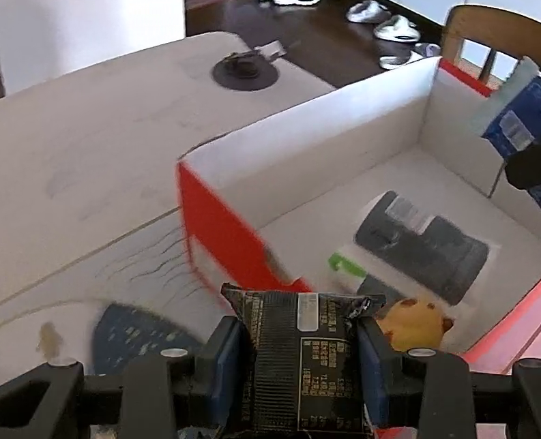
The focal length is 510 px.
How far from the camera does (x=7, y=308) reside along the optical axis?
0.364m

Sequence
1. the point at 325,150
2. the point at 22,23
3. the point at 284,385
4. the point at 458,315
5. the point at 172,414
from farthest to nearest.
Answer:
the point at 22,23 → the point at 325,150 → the point at 458,315 → the point at 284,385 → the point at 172,414

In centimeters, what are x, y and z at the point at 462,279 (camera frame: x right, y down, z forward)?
(13.2, 4.2, 33.1)

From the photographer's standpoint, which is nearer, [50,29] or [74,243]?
[74,243]

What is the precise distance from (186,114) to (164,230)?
0.169 meters

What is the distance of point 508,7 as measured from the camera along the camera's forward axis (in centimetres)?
170.1

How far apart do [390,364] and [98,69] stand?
606mm

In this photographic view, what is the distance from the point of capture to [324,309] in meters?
0.132

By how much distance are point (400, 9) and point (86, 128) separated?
209.2 centimetres

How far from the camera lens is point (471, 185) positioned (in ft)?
1.552

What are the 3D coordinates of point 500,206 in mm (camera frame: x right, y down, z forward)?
(221, -12, 455)

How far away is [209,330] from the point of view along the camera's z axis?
365 mm

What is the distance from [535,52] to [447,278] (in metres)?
0.602

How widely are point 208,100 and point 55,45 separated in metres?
0.826

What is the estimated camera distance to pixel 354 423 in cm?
11.8

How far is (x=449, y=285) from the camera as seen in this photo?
1.106 feet

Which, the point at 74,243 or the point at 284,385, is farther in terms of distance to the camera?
the point at 74,243

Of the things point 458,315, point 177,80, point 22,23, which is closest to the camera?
point 458,315

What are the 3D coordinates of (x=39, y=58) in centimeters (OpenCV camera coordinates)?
(-59.4, -40.2, 115.1)

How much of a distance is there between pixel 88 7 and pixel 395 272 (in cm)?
113.8

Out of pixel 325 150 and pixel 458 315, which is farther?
pixel 325 150

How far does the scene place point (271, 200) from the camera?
412mm

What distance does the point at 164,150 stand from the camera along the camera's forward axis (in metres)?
0.502
